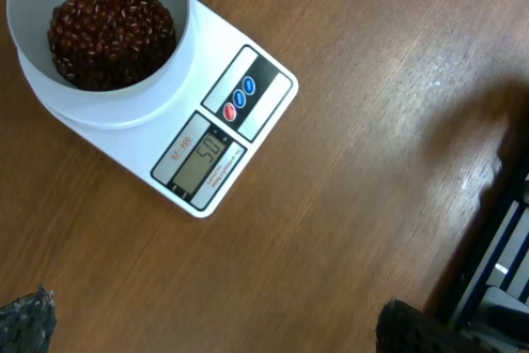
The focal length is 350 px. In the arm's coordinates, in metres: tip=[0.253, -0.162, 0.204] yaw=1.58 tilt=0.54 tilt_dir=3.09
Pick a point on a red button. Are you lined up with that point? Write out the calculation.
Red button: at (229, 108)
Spot straight below the gripper: (211, 250)
Offset right in the picture ~ 0.013 m
Offset up in the picture ~ 0.124 m
Picture right, in the arm's axes = (cos(yaw), sin(yaw)) = (cos(1.58), sin(1.58)) = (-0.009, 1.000)
Picture up, in the arm's axes = (-sin(yaw), cos(yaw)) = (-1.000, -0.009)
Move = offset right * picture right + offset up * picture up = 0.013 * (-0.009, 1.000) + 0.124 * (-1.000, -0.009) = (-0.124, 0.012) m
Goal = tip + move = (0.253, -0.162) + (-0.124, 0.012) = (0.129, -0.150) m
Distance to move = sqrt((-0.124)**2 + 0.012**2) = 0.125 m
Lined up (within 0.02 m)? 0.125 >= 0.02, so no
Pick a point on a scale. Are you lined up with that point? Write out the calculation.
Scale: at (186, 150)
Spot straight below the gripper: (211, 250)
Offset right in the picture ~ -0.022 m
Offset up in the picture ~ 0.086 m
Picture right, in the arm's axes = (cos(yaw), sin(yaw)) = (cos(1.58), sin(1.58)) = (-0.009, 1.000)
Picture up, in the arm's axes = (-sin(yaw), cos(yaw)) = (-1.000, -0.009)
Move = offset right * picture right + offset up * picture up = -0.022 * (-0.009, 1.000) + 0.086 * (-1.000, -0.009) = (-0.086, -0.023) m
Goal = tip + move = (0.253, -0.162) + (-0.086, -0.023) = (0.167, -0.185) m
Distance to move = sqrt((-0.086)**2 + (-0.023)**2) = 0.089 m
Lined up (within 0.02 m)? 0.089 >= 0.02, so no
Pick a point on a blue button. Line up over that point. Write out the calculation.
Blue button: at (248, 81)
Spot straight below the gripper: (211, 250)
Offset right in the picture ~ 0.030 m
Offset up in the picture ~ 0.148 m
Picture right, in the arm's axes = (cos(yaw), sin(yaw)) = (cos(1.58), sin(1.58)) = (-0.009, 1.000)
Picture up, in the arm's axes = (-sin(yaw), cos(yaw)) = (-1.000, -0.009)
Move = offset right * picture right + offset up * picture up = 0.030 * (-0.009, 1.000) + 0.148 * (-1.000, -0.009) = (-0.148, 0.029) m
Goal = tip + move = (0.253, -0.162) + (-0.148, 0.029) = (0.105, -0.133) m
Distance to move = sqrt((-0.148)**2 + 0.029**2) = 0.151 m
Lined up before moving (within 0.02 m)? 0.151 >= 0.02, so no
